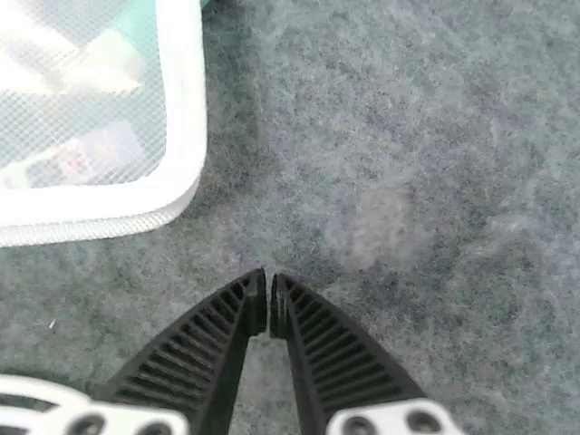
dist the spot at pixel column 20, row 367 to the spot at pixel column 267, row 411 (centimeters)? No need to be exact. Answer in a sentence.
As the crow flies, the spot at pixel column 20, row 367 to the spot at pixel column 267, row 411 is 8 centimetres.
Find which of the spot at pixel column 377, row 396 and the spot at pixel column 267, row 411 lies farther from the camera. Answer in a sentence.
Comparing how far the spot at pixel column 377, row 396 and the spot at pixel column 267, row 411 are from the camera, the farther is the spot at pixel column 267, row 411.
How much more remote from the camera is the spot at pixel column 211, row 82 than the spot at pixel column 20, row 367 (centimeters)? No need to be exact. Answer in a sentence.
Compared with the spot at pixel column 20, row 367, the spot at pixel column 211, row 82 is farther from the lens by 3 centimetres.
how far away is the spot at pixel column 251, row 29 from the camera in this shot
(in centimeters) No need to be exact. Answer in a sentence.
The estimated depth of the spot at pixel column 251, row 29 from the camera is 17 centimetres.
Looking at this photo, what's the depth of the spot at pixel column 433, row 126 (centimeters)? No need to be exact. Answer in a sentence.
The spot at pixel column 433, row 126 is at a depth of 17 centimetres.
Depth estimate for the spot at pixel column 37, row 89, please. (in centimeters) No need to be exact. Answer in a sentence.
The distance between the lens and the spot at pixel column 37, row 89 is 16 centimetres.
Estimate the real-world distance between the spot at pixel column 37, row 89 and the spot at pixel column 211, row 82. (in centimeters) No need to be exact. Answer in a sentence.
Taking depth into account, the spot at pixel column 37, row 89 and the spot at pixel column 211, row 82 are 7 centimetres apart.
